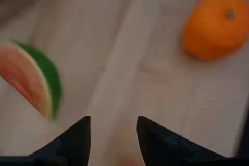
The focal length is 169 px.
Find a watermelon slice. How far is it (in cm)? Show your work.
Pixel: (26, 78)
Endpoints: (1, 46), (60, 100)
Span in pixels = sqrt((60 - 1)**2 + (100 - 46)**2) = 80 px
Physical span ~ 11.4 cm
Depth = focal length * physical span / span in pixels = 169 * 11.4 / 80 = 24.1 cm
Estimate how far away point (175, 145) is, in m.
0.067
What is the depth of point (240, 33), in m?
0.186
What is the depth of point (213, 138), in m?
0.222
